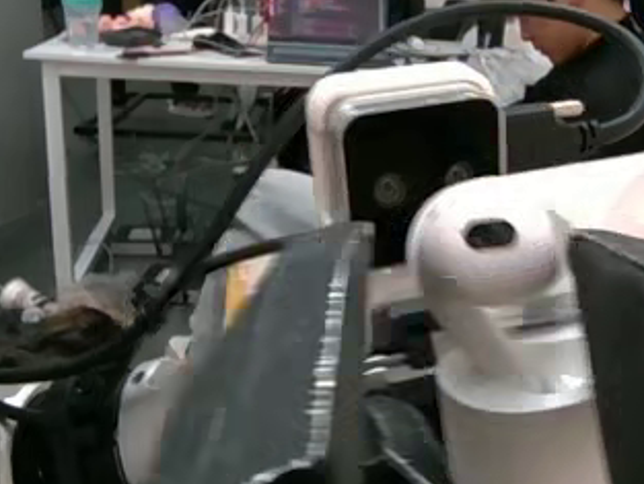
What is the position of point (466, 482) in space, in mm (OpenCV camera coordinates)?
(23, 38, 129)

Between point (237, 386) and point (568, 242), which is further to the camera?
point (568, 242)

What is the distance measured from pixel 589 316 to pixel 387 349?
0.100 meters

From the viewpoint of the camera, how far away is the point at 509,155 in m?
0.212

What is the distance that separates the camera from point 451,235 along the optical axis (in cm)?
11.7

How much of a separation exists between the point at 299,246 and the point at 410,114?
0.375ft

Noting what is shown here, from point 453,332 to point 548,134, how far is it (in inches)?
4.41

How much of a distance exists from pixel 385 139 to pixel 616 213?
0.087 m

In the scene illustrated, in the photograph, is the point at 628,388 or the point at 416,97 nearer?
the point at 628,388

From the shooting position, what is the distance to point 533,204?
118 millimetres

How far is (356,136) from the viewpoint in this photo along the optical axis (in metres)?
0.193

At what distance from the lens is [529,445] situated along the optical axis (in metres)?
0.115

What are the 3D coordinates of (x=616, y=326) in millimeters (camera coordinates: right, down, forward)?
(31, 9, 82)

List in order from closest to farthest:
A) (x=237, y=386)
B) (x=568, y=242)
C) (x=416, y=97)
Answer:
(x=237, y=386) < (x=568, y=242) < (x=416, y=97)

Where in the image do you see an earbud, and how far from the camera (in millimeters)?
[484, 256], 116 millimeters

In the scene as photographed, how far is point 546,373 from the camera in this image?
11.6 cm

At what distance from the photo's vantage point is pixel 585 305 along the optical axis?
0.094 metres

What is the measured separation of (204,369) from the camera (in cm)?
7.1
